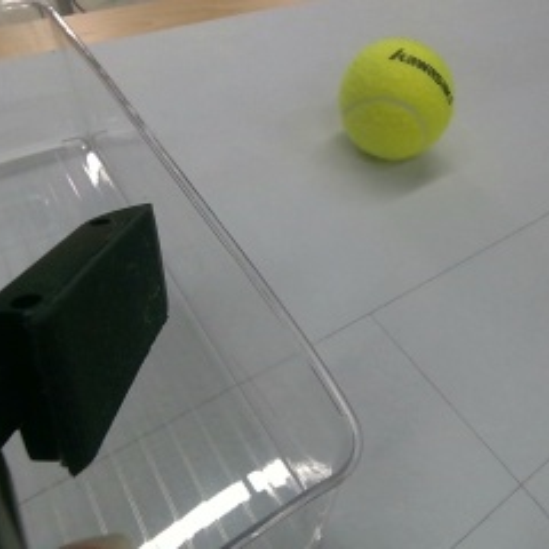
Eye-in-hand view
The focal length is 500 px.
Prompt: Any idea how wide the yellow tennis ball near column 396, row 83 is?
Response: 61 mm.

